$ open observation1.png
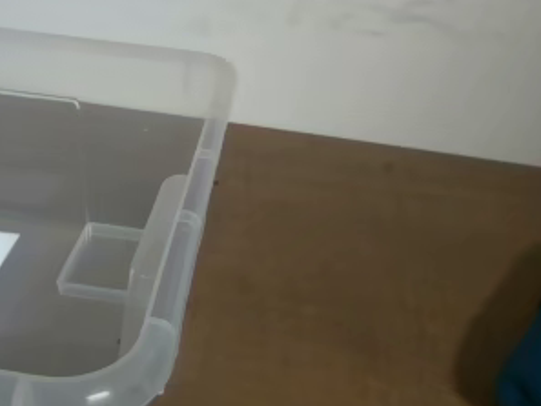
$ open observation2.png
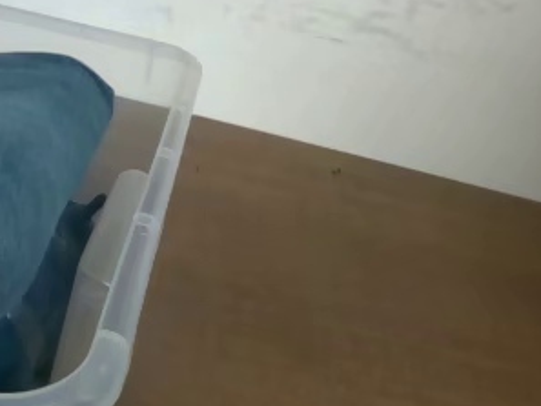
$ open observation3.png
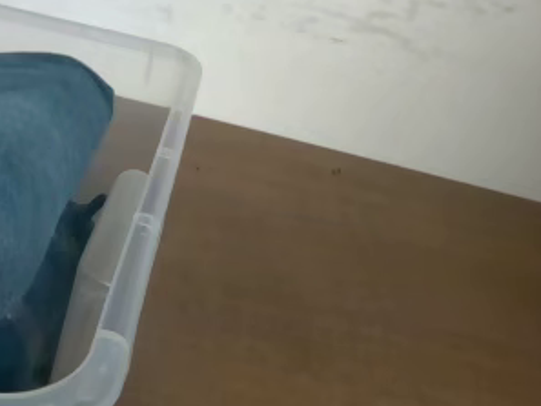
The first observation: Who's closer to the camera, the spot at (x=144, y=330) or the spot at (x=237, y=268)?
Closer: the spot at (x=144, y=330)
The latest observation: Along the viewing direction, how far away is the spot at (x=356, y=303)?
I'd estimate 424 millimetres.
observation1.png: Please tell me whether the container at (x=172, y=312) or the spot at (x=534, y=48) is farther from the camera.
The spot at (x=534, y=48) sits farther back.
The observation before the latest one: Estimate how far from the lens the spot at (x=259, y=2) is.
579 millimetres or so.
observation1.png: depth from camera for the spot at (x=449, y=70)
605 millimetres from the camera.
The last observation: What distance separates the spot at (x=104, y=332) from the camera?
128 millimetres, roughly.
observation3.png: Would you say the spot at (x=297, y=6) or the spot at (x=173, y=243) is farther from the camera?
The spot at (x=297, y=6) is deeper.
